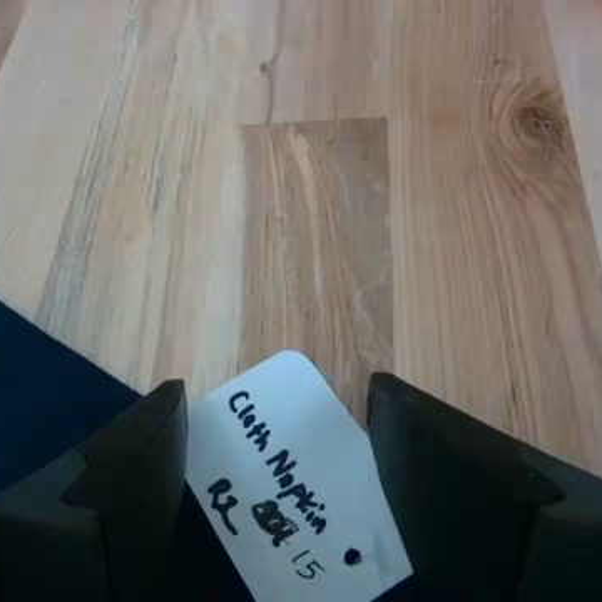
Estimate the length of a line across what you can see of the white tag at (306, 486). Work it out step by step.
Actual size: about 3.2 cm
Endpoints: (220, 536), (369, 451)
Size in pixels = sqrt((369 - 220)^2 + (536 - 451)^2) = 172 px
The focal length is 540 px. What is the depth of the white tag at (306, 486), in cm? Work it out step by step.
Depth = focal length * actual size / size in pixels = 540 * 3.2 / 172 = 10.0 cm
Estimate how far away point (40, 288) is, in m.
0.145
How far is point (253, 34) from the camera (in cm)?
17.7
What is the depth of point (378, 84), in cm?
15.5
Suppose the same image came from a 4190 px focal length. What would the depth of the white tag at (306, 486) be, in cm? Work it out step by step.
Depth = focal length * actual size / size in pixels = 4190 * 3.2 / 172 = 78.0 cm
